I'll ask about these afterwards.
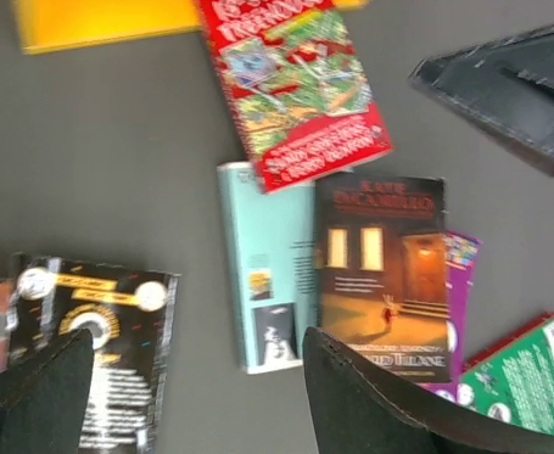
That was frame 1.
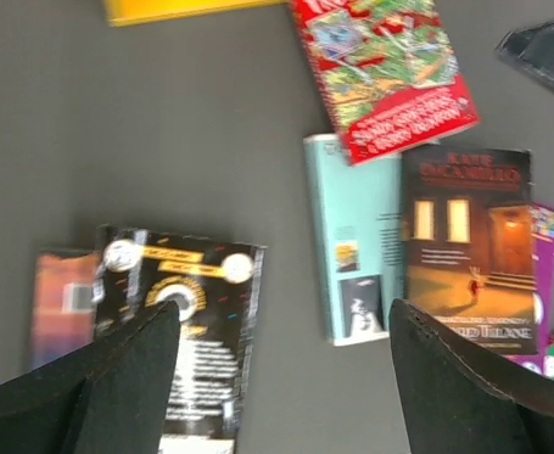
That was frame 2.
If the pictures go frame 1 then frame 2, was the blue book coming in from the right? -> no
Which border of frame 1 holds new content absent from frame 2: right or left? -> right
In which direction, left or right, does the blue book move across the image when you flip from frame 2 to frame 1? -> left
